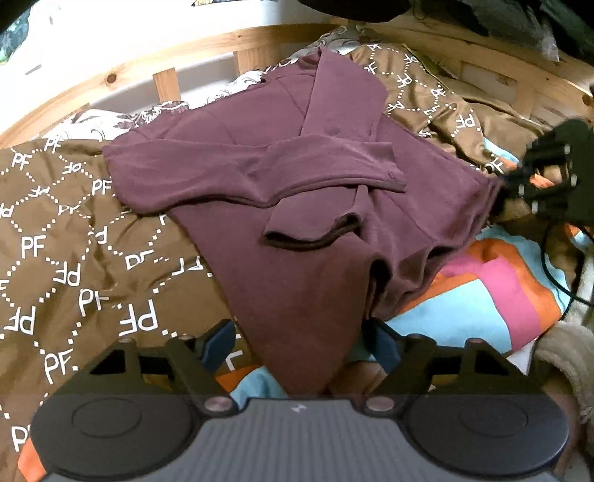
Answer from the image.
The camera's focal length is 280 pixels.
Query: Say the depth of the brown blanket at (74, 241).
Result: Around 22.3 cm.
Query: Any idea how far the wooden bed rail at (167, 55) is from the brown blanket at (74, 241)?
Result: Estimated: 41.5 cm.
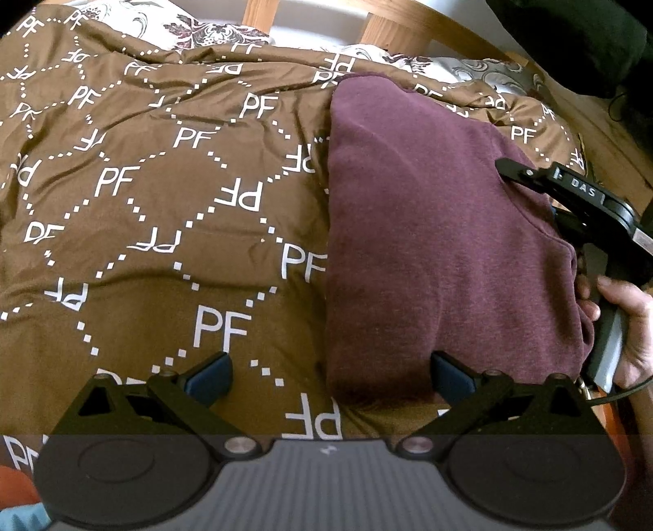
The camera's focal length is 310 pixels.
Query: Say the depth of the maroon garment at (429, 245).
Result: Around 16.6 cm.
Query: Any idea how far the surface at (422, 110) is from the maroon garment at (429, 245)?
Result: Estimated: 14.6 cm.
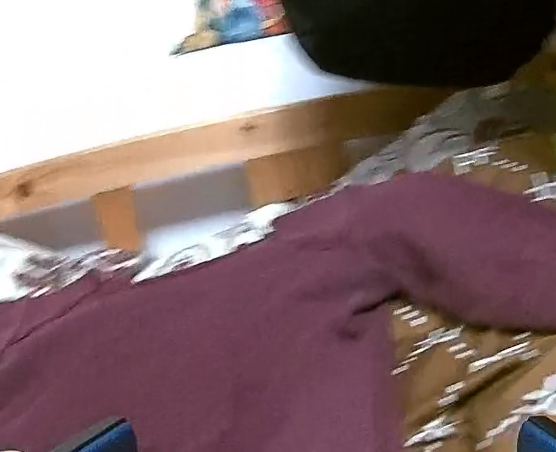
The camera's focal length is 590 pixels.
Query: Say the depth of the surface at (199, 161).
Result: Around 68.0 cm.
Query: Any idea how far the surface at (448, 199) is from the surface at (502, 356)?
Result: Estimated: 15.0 cm.
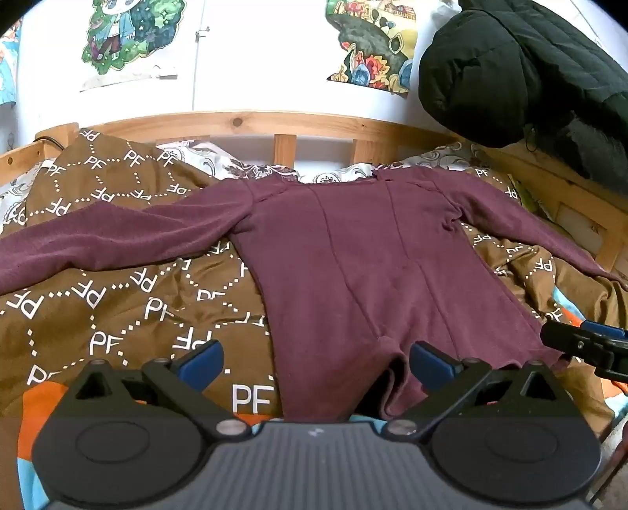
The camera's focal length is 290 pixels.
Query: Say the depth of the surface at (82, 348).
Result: Around 18.7 cm.
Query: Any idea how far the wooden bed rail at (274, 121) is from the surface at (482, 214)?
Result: Estimated: 45.3 cm.
